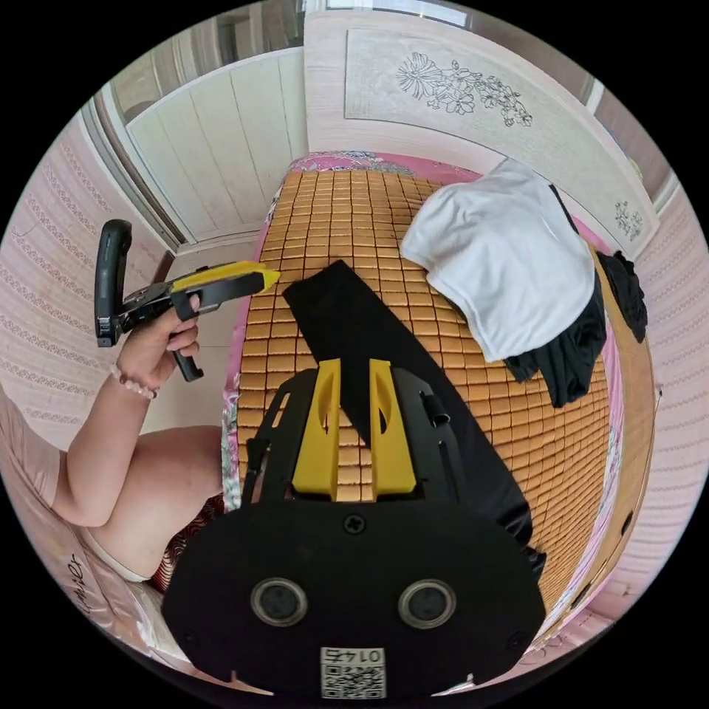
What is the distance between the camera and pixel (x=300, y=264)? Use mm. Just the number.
393
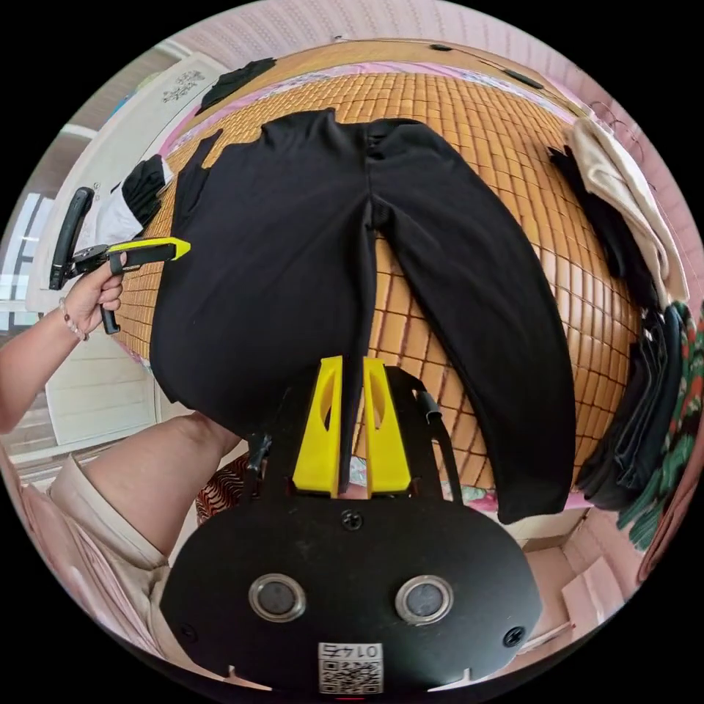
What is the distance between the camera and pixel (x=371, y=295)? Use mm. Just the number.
246
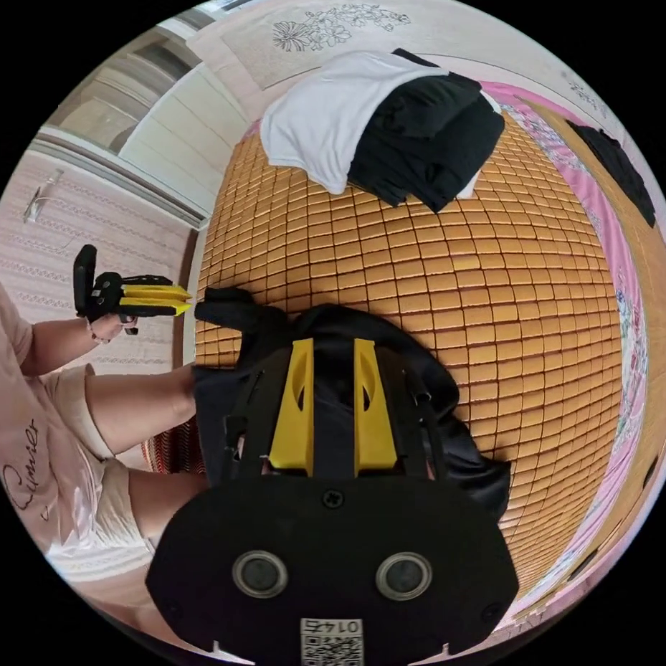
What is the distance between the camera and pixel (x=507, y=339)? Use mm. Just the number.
250
